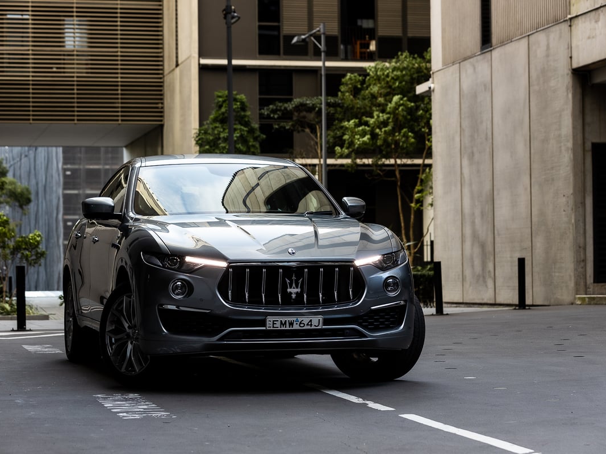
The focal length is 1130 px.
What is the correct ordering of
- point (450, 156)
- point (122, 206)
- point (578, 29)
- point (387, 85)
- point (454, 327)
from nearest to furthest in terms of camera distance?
point (122, 206)
point (454, 327)
point (578, 29)
point (450, 156)
point (387, 85)

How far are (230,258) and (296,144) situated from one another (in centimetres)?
3787

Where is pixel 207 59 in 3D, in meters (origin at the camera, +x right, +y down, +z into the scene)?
(-3.67, -6.42, 43.06)

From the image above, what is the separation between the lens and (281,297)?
24.9 ft

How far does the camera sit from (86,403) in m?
7.37

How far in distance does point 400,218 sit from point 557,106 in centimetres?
2744

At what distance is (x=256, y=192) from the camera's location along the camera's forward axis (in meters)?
9.07

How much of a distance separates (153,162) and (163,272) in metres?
2.07

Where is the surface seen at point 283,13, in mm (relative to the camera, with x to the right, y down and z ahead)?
(-780, -8372, 44213)

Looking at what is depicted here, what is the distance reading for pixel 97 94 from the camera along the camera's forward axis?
4317cm

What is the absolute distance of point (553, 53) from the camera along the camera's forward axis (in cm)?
2144

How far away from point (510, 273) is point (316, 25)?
23149 millimetres

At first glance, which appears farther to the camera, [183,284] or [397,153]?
[397,153]

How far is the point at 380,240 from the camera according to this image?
8.13 m

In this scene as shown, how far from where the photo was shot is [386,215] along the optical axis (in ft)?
159

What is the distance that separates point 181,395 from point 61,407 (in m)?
0.86

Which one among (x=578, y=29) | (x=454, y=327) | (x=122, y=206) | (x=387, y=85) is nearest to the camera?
(x=122, y=206)

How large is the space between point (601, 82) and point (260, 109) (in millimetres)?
24587

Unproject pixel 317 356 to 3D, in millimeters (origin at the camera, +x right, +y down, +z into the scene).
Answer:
(140, 1233, 10705)

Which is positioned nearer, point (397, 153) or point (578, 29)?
point (578, 29)

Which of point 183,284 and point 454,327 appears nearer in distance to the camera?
point 183,284

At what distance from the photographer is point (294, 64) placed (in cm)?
4447

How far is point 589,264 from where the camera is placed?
2103 centimetres
